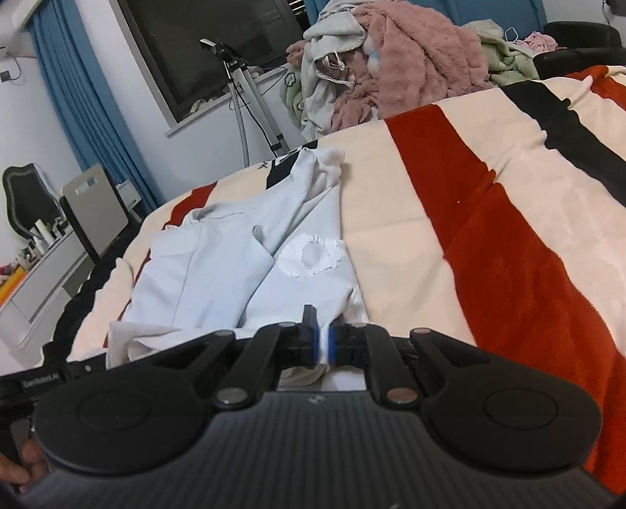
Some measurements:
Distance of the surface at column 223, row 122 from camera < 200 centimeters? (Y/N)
Y
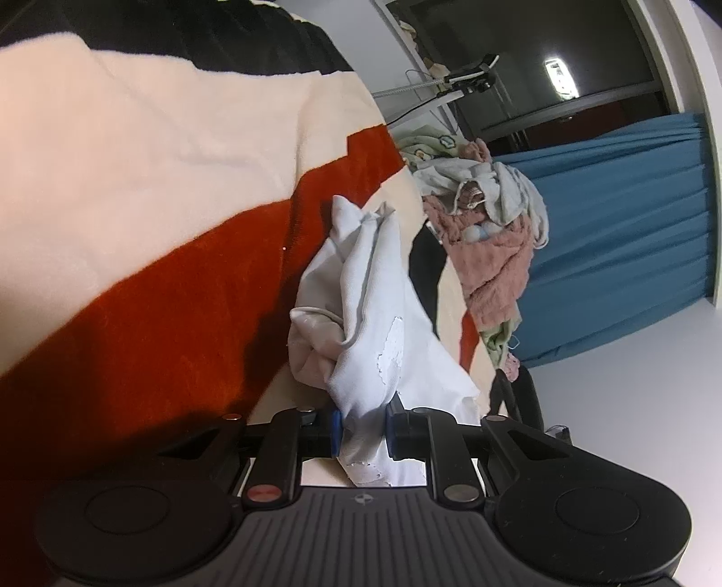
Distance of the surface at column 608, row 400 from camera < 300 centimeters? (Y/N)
Y
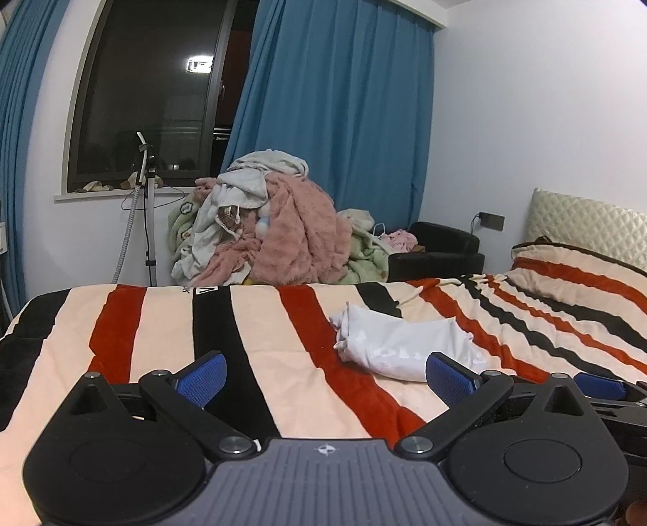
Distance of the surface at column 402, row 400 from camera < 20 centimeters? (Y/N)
N
